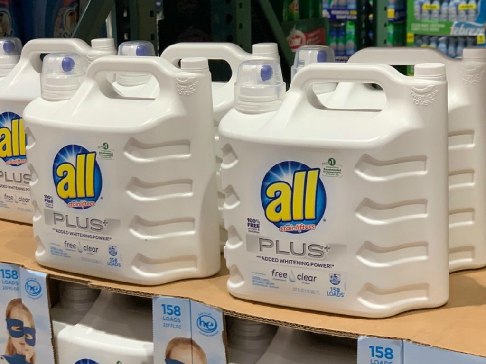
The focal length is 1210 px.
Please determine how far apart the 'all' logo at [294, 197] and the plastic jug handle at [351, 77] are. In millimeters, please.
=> About 161 millimeters, straight-line.
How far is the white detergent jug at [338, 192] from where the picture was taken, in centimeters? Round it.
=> 143 centimeters, roughly.
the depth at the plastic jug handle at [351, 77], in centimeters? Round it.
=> That's 146 centimeters.
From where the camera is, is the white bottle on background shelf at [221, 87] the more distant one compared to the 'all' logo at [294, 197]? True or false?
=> true
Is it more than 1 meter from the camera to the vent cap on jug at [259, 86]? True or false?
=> true
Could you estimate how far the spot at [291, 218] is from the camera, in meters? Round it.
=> Close to 1.47 meters.
